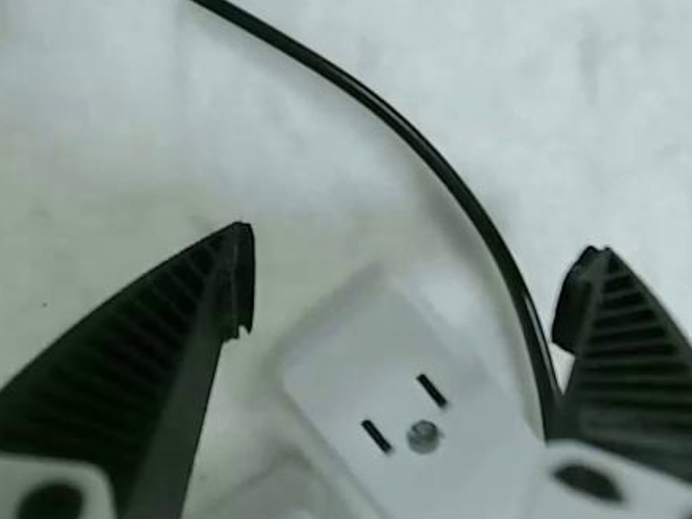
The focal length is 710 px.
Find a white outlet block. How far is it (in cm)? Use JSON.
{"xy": [357, 369], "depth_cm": 12.5}
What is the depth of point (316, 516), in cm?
13.2
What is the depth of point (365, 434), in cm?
12.6
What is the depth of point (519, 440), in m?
0.126
